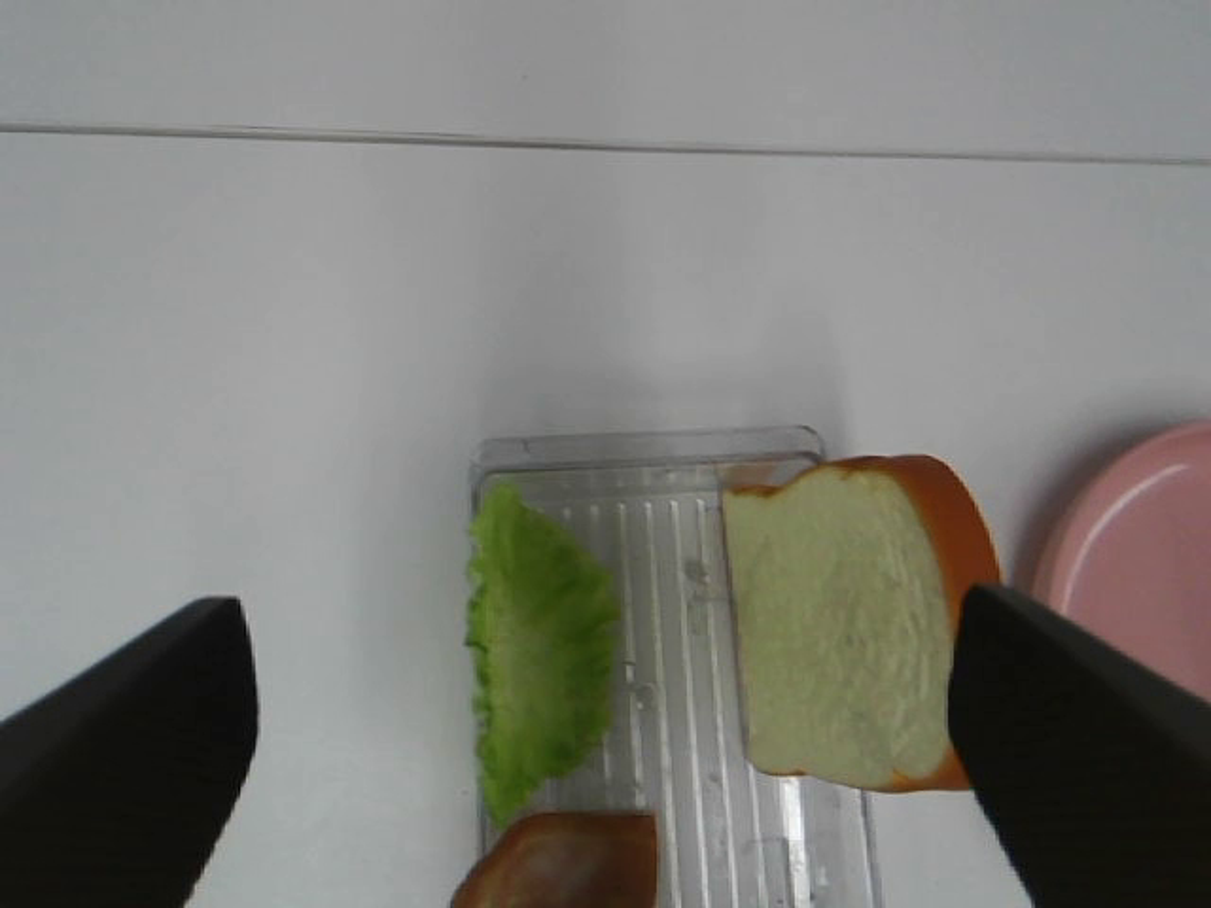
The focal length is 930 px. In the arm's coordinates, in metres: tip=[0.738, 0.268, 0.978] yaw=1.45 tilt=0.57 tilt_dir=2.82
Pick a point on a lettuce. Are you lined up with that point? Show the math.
Lettuce: at (544, 606)
Spot straight below the gripper: (509, 613)
Error right in the picture ≈ 0.014 m
Error up in the picture ≈ 0.004 m
Picture right, in the arm's axes = (cos(yaw), sin(yaw)) = (cos(1.45), sin(1.45)) = (0.121, 0.993)
Picture up, in the arm's axes = (-sin(yaw), cos(yaw)) = (-0.993, 0.121)
Move = error right × picture right + error up × picture up = 0.014 × (0.121, 0.993) + 0.004 × (-0.993, 0.121) = (-0.002, 0.014) m
New position = tip + move = (0.738, 0.268) + (-0.002, 0.014) = (0.736, 0.282) m
Length of the move = √((-0.002)² + 0.014²) = 0.014 m
Lined up (within 0.02 m)? 0.014 < 0.02, so yes
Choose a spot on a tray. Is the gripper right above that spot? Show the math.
Tray: at (754, 840)
Spot straight below the gripper: (509, 613)
Error right in the picture ≈ 0.097 m
Error up in the picture ≈ -0.083 m
Picture right, in the arm's axes = (cos(yaw), sin(yaw)) = (cos(1.45), sin(1.45)) = (0.121, 0.993)
Picture up, in the arm's axes = (-sin(yaw), cos(yaw)) = (-0.993, 0.121)
Move = error right × picture right + error up × picture up = 0.097 × (0.121, 0.993) + (-0.083) × (-0.993, 0.121) = (0.094, 0.086) m
New position = tip + move = (0.738, 0.268) + (0.094, 0.086) = (0.832, 0.354) m
Length of the move = √(0.094² + 0.086²) = 0.127 m
Lined up (within 0.02 m)? 0.127 ≥ 0.02, so no
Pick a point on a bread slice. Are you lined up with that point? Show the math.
Bread slice: at (856, 558)
Spot straight below the gripper: (509, 613)
Error right in the picture ≈ 0.101 m
Error up in the picture ≈ 0.019 m
Picture right, in the arm's axes = (cos(yaw), sin(yaw)) = (cos(1.45), sin(1.45)) = (0.121, 0.993)
Picture up, in the arm's axes = (-sin(yaw), cos(yaw)) = (-0.993, 0.121)
Move = error right × picture right + error up × picture up = 0.101 × (0.121, 0.993) + 0.019 × (-0.993, 0.121) = (-0.007, 0.103) m
New position = tip + move = (0.738, 0.268) + (-0.007, 0.103) = (0.731, 0.371) m
Length of the move = √((-0.007)² + 0.103²) = 0.103 m
Lined up (within 0.02 m)? 0.103 ≥ 0.02, so no
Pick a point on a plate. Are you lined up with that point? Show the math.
Plate: at (1124, 562)
Spot straight below the gripper: (509, 613)
Error right in the picture ≈ 0.261 m
Error up in the picture ≈ 0.024 m
Picture right, in the arm's axes = (cos(yaw), sin(yaw)) = (cos(1.45), sin(1.45)) = (0.121, 0.993)
Picture up, in the arm's axes = (-sin(yaw), cos(yaw)) = (-0.993, 0.121)
Move = error right × picture right + error up × picture up = 0.261 × (0.121, 0.993) + 0.024 × (-0.993, 0.121) = (0.008, 0.262) m
New position = tip + move = (0.738, 0.268) + (0.008, 0.262) = (0.746, 0.530) m
Length of the move = √(0.008² + 0.262²) = 0.262 m
Lined up (within 0.02 m)? 0.262 ≥ 0.02, so no
